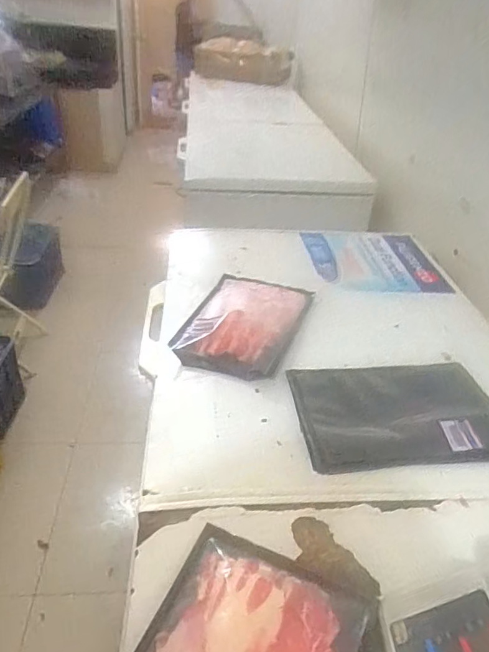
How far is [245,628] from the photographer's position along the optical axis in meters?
0.471

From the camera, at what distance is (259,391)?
0.770 metres

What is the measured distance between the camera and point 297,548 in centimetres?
55.6

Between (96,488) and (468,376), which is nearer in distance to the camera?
(468,376)

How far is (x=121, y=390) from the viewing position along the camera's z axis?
2.281m

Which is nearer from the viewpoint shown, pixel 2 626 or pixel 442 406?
pixel 442 406

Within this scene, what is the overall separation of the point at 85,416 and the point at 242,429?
62.97 inches

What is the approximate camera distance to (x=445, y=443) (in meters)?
0.699

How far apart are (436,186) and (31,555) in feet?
5.840

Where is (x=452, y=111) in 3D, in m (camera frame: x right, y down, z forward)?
(0.615, -0.633, 1.452)

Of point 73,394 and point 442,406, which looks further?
point 73,394

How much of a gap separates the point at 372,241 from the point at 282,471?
2.554 ft

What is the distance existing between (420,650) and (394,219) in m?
1.381

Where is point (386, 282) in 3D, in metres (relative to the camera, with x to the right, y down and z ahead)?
(0.304, -0.092, 1.052)

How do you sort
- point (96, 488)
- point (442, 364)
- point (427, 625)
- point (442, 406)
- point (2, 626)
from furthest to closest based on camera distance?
point (96, 488) > point (2, 626) > point (442, 364) > point (442, 406) > point (427, 625)

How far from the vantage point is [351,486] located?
634 millimetres

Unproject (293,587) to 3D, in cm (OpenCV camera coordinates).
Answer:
(5.2, 27.2, 51.2)

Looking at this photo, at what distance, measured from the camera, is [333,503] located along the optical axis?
0.612 metres

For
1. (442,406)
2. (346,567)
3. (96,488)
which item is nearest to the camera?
(346,567)

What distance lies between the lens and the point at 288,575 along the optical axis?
0.525 meters

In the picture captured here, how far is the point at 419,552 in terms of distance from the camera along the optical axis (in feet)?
1.848

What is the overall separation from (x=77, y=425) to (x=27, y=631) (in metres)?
0.823

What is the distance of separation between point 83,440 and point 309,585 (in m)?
1.668
